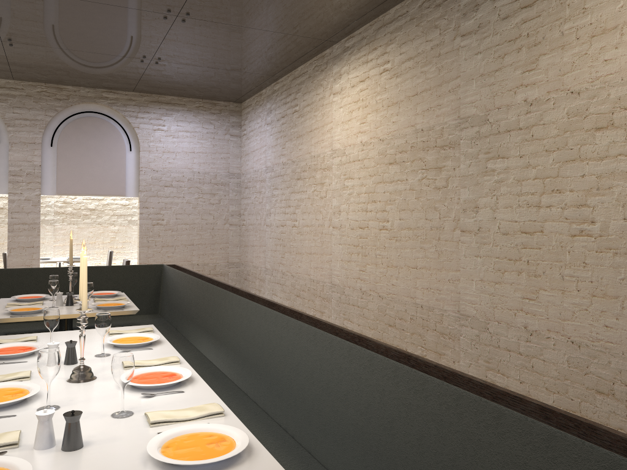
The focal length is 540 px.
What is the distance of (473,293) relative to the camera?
188 inches

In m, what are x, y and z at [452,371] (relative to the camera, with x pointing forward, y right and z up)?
(1.90, 0.49, -0.56)

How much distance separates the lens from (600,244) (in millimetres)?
3659

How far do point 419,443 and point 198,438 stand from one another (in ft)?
2.40

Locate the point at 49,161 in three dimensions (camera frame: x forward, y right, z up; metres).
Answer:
(9.50, -4.63, 0.88)

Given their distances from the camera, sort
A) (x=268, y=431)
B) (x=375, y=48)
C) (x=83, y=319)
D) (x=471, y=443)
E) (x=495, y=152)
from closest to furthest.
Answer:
(x=471, y=443) → (x=83, y=319) → (x=268, y=431) → (x=495, y=152) → (x=375, y=48)

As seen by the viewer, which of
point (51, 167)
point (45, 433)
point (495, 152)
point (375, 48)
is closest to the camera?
point (45, 433)

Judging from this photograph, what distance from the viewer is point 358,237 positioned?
6599mm

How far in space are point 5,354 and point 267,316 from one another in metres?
1.42

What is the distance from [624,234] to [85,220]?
10004 millimetres

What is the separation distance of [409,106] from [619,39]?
91.9 inches

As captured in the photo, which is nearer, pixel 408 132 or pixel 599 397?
pixel 599 397

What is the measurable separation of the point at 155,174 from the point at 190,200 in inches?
32.1

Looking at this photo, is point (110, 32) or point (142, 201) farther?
point (142, 201)

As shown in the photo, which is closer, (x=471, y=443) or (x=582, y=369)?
(x=471, y=443)

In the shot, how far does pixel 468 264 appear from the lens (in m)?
4.83

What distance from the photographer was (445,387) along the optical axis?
1.69m

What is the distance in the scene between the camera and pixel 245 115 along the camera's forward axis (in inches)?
419

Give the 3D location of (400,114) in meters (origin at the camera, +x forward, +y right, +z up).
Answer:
(5.81, 0.93, 1.05)

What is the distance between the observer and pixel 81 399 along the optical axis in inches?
88.1

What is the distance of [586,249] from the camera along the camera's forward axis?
3753 mm

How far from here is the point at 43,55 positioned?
778 cm

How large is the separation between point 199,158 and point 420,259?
621 cm
